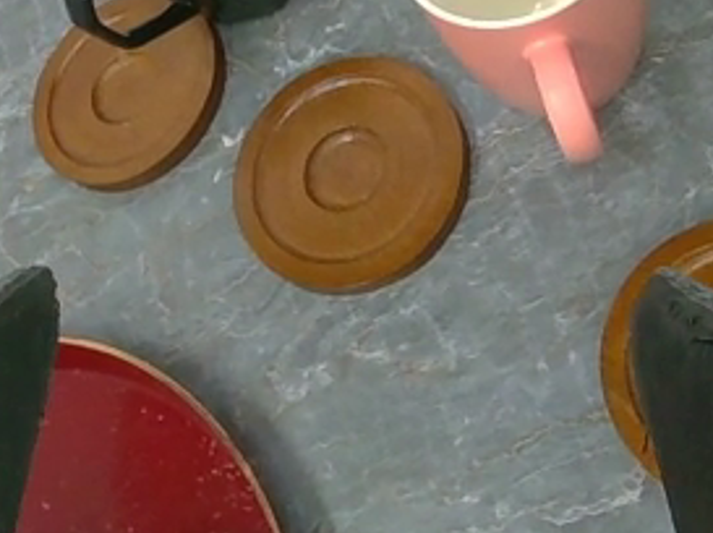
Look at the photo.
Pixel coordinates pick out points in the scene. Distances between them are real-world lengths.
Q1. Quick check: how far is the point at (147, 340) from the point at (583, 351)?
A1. 0.199 m

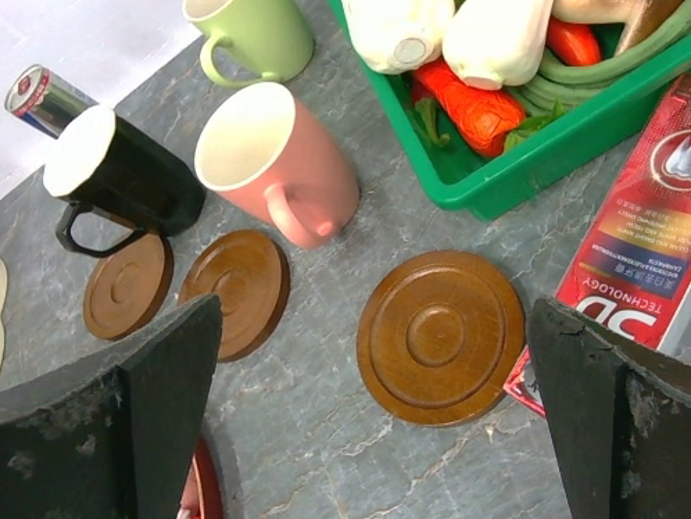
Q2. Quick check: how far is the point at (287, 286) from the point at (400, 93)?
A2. 0.165 m

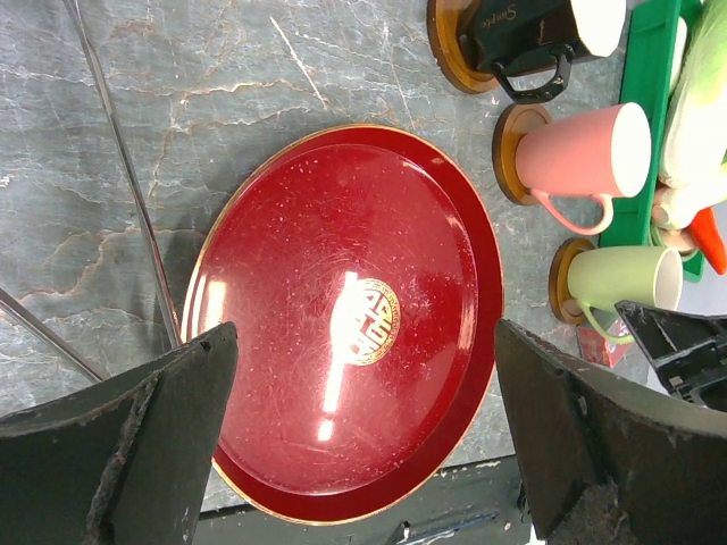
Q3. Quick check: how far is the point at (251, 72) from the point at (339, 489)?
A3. 0.318 m

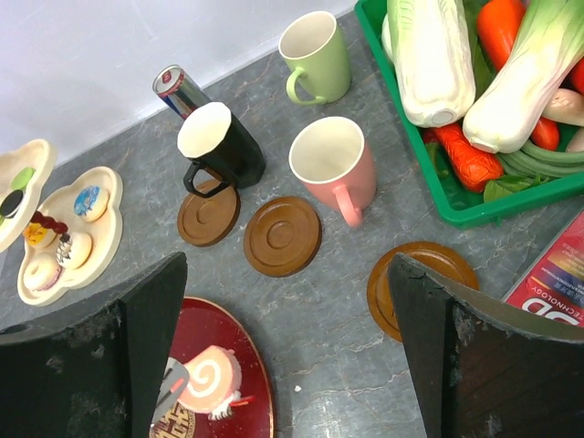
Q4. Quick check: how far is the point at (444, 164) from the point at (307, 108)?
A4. 0.236 m

